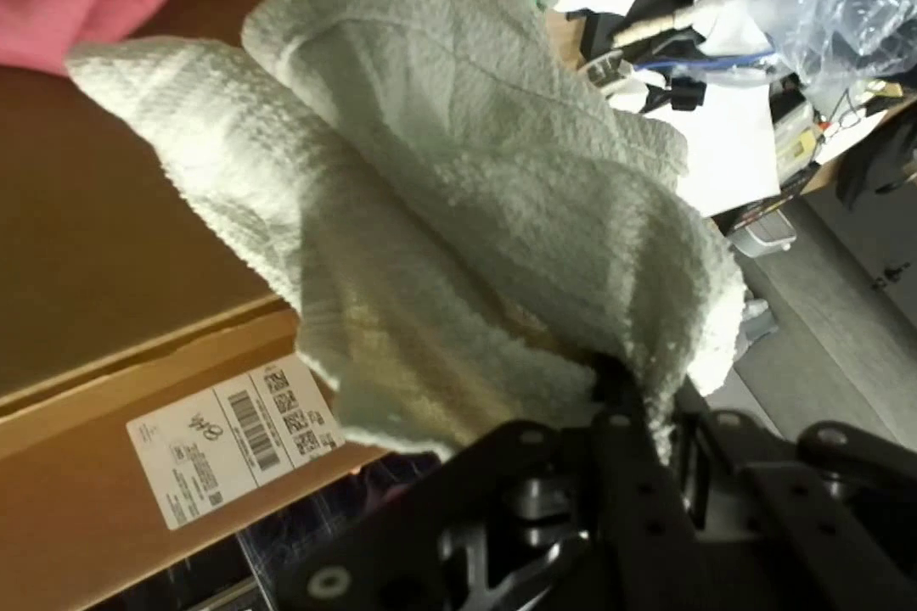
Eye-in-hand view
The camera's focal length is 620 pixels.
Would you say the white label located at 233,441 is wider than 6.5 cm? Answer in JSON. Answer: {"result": true}
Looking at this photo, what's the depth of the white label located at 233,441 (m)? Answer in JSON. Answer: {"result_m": 0.533}
